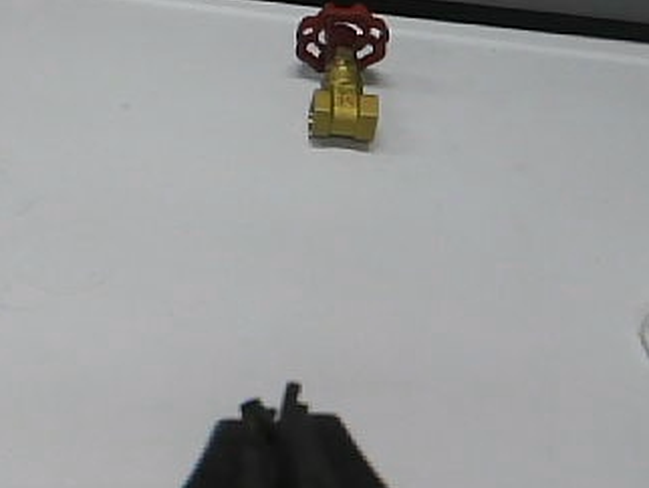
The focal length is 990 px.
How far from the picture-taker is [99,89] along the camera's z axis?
0.526 metres

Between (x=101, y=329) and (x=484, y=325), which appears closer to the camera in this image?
(x=101, y=329)

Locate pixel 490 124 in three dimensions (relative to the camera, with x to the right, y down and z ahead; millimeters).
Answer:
(93, -67, 559)

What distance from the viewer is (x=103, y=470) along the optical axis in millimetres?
369

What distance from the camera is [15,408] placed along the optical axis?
1.251 ft

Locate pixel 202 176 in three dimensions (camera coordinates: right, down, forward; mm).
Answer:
(-61, -34, 493)

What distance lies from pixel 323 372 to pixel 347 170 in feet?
0.435

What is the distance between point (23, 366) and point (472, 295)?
205 millimetres

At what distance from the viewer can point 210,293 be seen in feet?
1.443

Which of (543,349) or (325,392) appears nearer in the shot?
(325,392)

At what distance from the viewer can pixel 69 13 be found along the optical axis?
56.8 centimetres

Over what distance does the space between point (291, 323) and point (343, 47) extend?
0.182m

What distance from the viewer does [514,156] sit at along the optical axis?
0.543 meters

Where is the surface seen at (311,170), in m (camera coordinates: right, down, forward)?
(-0.007, -0.038, 0.509)

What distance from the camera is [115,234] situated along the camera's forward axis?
0.455 m

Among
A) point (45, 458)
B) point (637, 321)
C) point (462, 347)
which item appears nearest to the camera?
point (45, 458)

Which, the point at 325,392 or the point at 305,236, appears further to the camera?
the point at 305,236

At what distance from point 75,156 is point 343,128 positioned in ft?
0.455

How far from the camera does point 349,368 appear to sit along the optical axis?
423 mm

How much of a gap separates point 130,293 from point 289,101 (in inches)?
6.51

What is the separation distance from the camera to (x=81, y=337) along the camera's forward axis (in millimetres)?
411

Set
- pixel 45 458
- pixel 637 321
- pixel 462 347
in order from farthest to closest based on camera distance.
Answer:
1. pixel 637 321
2. pixel 462 347
3. pixel 45 458

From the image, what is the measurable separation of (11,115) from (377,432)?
250 millimetres
